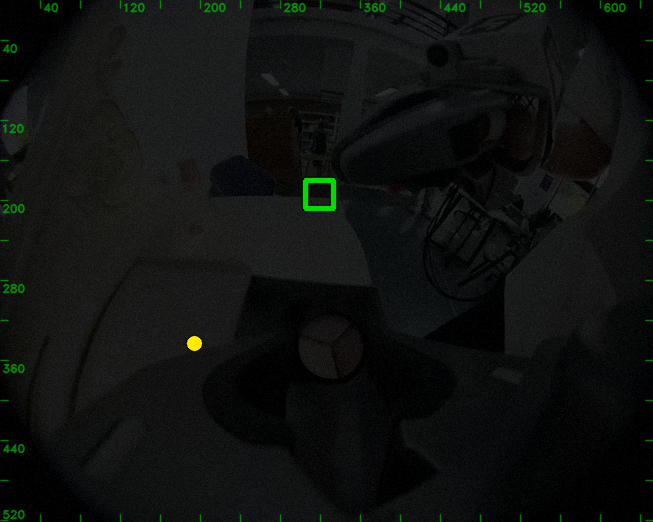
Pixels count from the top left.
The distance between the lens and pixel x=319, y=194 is 2.36 m.
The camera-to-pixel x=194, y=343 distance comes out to 0.08 m.
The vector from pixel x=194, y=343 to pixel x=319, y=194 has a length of 2.53 m.
